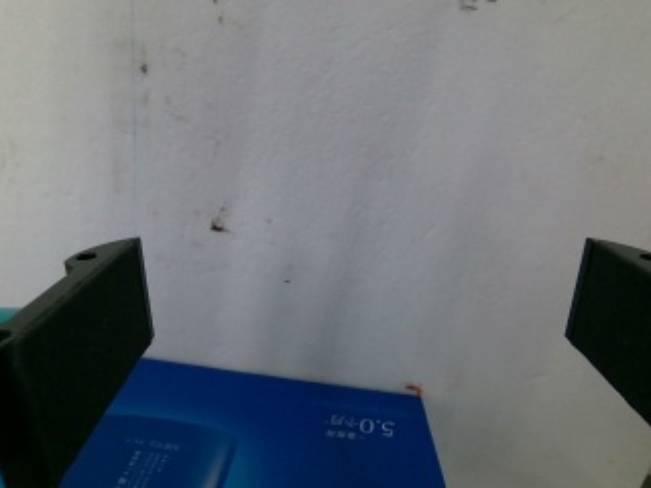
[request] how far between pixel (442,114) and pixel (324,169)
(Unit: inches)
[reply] ~2.2 in.
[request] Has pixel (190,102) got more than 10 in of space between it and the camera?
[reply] No.
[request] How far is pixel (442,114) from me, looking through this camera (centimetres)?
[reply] ~19.2 cm.
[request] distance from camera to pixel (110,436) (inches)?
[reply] ~7.1 in.
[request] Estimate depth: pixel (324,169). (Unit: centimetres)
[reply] ~20.0 cm.
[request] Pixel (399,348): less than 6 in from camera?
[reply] No.
